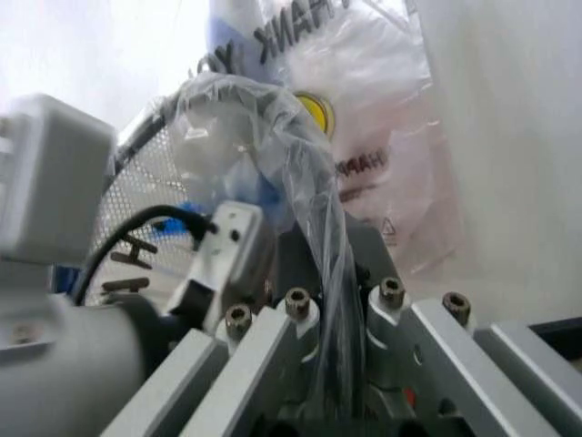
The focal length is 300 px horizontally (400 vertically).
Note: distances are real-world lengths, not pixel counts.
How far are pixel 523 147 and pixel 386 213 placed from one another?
16.6cm

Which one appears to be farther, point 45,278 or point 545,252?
point 545,252

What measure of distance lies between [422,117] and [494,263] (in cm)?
20.7

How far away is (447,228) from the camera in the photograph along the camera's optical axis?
12.64 inches

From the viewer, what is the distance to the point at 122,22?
0.42 m

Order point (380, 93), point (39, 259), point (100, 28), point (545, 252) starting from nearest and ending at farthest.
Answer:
point (39, 259) → point (380, 93) → point (545, 252) → point (100, 28)

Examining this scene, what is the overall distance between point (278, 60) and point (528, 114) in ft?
0.95

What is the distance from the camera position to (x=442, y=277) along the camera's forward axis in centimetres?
41.6

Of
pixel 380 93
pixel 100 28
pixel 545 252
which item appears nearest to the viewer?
pixel 380 93

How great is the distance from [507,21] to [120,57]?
50.4 centimetres

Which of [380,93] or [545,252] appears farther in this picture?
[545,252]

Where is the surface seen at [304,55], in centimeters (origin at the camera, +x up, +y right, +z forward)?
(14.4, 1.8, 34.1)

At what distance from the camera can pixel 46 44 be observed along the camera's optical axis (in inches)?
18.50

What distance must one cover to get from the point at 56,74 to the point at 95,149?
1.695 feet

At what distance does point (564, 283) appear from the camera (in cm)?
37.7

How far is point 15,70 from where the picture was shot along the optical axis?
1.657ft

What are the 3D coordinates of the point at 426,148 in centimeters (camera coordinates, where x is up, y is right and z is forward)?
(5.6, 14.4, 30.7)

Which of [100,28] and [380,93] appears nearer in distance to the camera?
[380,93]

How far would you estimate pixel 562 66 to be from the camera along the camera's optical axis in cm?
30.5

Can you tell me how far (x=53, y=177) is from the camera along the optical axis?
97mm

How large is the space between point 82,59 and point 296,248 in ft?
1.71

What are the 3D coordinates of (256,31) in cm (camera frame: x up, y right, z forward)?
(17.4, -3.9, 35.9)

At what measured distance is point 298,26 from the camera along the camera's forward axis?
33.1 centimetres
